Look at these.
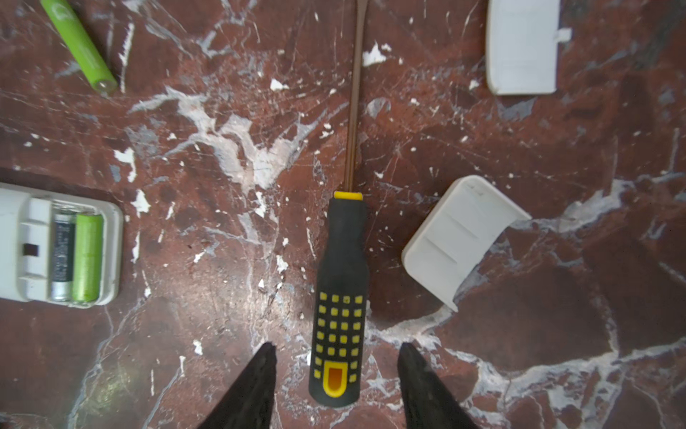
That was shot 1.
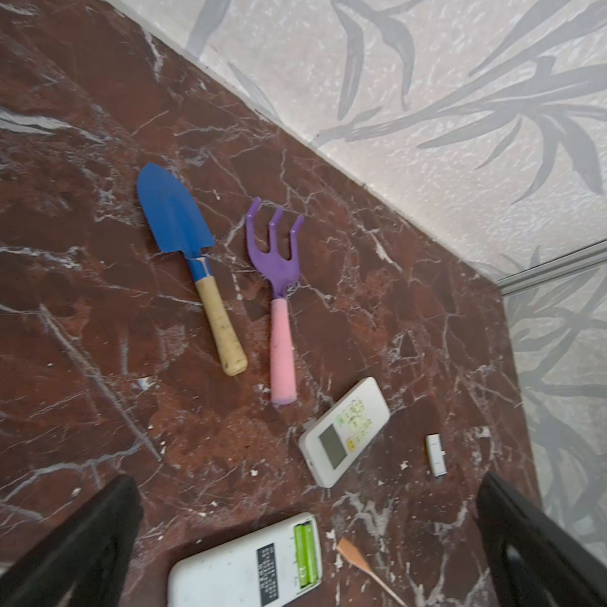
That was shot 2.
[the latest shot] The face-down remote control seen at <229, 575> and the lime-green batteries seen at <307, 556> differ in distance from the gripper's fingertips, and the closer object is the face-down remote control.
